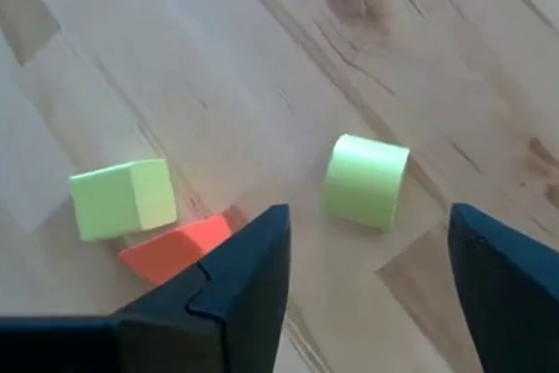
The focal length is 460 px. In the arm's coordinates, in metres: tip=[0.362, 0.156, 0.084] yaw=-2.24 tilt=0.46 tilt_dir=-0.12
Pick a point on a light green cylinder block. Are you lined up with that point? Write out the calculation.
Light green cylinder block: pixel (363, 180)
Going straight down, the gripper lands at: (409, 193)
Error right in the image ~ -0.016 m
Error up in the image ~ 0.005 m
Image right, in the arm's axes = (cos(yaw), sin(yaw)) = (cos(-2.24), sin(-2.24)) = (-0.620, -0.784)
Image up, in the arm's axes = (-sin(yaw), cos(yaw)) = (0.784, -0.620)
Move = error right * image right + error up * image up = -0.016 * (-0.620, -0.784) + 0.005 * (0.784, -0.620) = (0.014, 0.009) m
Target = tip + move = (0.362, 0.156) + (0.014, 0.009) = (0.376, 0.165) m
Length of the move = sqrt(0.014**2 + 0.009**2) = 0.017 m
Lined up (within 0.02 m)? 0.017 < 0.02, so yes
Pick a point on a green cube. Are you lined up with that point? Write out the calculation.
Green cube: pixel (124, 199)
Going straight down, the gripper lands at: (409, 193)
Error right in the image ~ -0.112 m
Error up in the image ~ -0.002 m
Image right, in the arm's axes = (cos(yaw), sin(yaw)) = (cos(-2.24), sin(-2.24)) = (-0.620, -0.784)
Image up, in the arm's axes = (-sin(yaw), cos(yaw)) = (0.784, -0.620)
Move = error right * image right + error up * image up = -0.112 * (-0.620, -0.784) + (-0.002) * (0.784, -0.620) = (0.068, 0.089) m
Target = tip + move = (0.362, 0.156) + (0.068, 0.089) = (0.430, 0.245) m
Length of the move = sqrt(0.068**2 + 0.089**2) = 0.112 m
Lined up (within 0.02 m)? 0.112 >= 0.02, so no
